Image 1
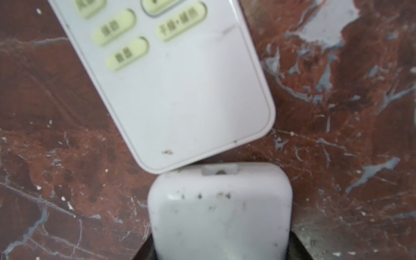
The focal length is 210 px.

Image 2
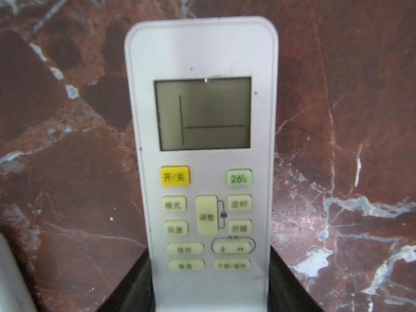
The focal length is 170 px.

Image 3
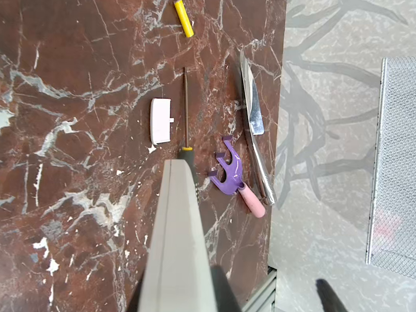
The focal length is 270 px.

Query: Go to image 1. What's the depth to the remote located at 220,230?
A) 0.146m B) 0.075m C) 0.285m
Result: B
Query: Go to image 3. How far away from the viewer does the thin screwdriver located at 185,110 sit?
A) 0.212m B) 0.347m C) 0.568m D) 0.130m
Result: B
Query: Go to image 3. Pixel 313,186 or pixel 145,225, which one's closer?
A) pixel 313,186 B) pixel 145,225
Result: B
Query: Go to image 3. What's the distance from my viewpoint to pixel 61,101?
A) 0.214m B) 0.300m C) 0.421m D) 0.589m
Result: A
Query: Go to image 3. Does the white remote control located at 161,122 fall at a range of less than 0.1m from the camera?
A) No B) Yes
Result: A
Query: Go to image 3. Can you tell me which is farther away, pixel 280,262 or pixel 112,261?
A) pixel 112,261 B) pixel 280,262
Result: B
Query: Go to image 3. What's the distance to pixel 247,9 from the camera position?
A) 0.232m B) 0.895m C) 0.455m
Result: C
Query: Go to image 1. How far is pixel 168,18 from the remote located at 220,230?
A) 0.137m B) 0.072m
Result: B
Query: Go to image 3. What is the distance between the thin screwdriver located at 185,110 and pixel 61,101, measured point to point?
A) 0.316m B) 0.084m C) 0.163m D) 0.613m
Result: C
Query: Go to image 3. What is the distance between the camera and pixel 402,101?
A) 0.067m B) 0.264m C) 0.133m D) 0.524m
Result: D
